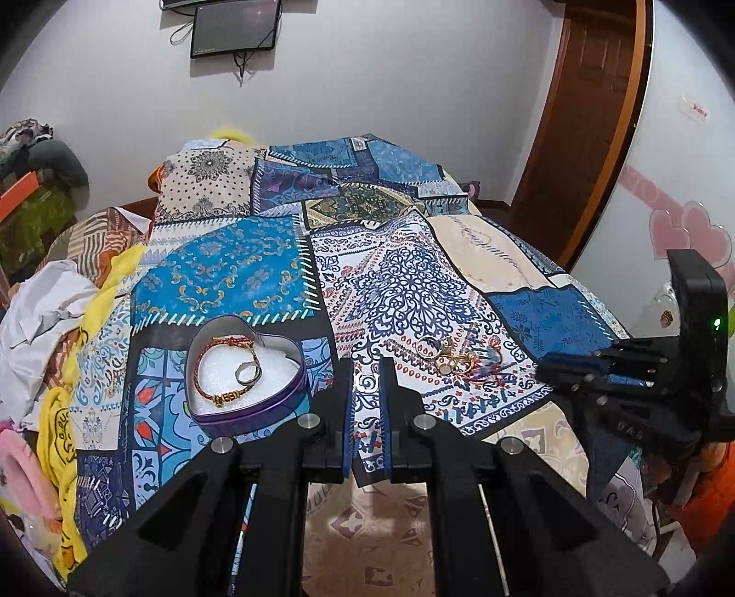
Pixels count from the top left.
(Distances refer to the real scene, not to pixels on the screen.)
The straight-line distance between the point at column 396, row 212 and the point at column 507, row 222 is 1905 millimeters.
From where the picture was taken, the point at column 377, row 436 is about 158 millimeters away.
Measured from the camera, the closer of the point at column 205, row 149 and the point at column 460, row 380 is the point at column 460, row 380.
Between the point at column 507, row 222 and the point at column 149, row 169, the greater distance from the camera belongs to the point at column 507, row 222.
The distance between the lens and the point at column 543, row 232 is 1755 millimeters.
